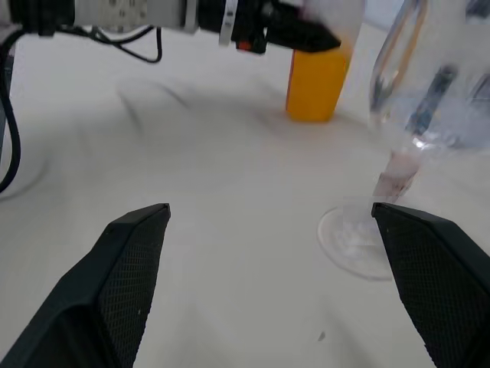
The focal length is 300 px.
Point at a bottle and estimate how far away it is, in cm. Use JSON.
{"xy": [307, 97], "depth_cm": 32.5}
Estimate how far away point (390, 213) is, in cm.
9.4
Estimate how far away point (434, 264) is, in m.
0.072
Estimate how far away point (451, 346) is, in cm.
6.6
